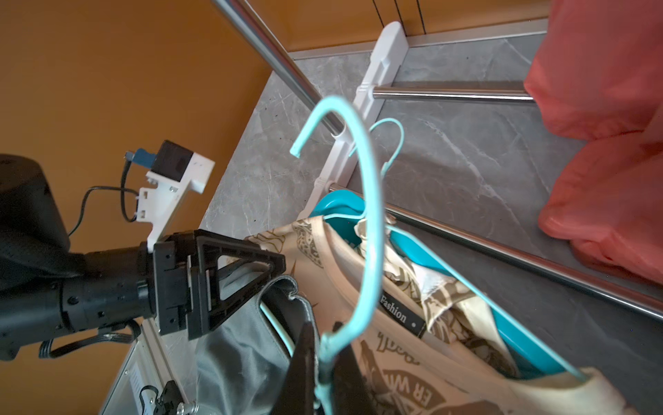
### If you measured straight from the spot at (347,349) to the spot at (126,72) with a ruler, what would you get?
(A) 132 cm (B) 62 cm
B

### In this image, which is closer: the spot at (245,353) or the spot at (266,307)?
(A) the spot at (245,353) (B) the spot at (266,307)
B

### Depth-wise, which is further back, the spot at (575,277) or the spot at (347,349)?
(A) the spot at (347,349) (B) the spot at (575,277)
B

### Calculate the distance from the spot at (245,353) to the spot at (266,307).
(A) 13 cm (B) 7 cm
B

### The spot at (126,72) and the spot at (133,274): which is further from the camera?
(A) the spot at (133,274) (B) the spot at (126,72)
B

### Guess how far the spot at (111,362) is from the lens.
(A) 103 cm (B) 59 cm
B

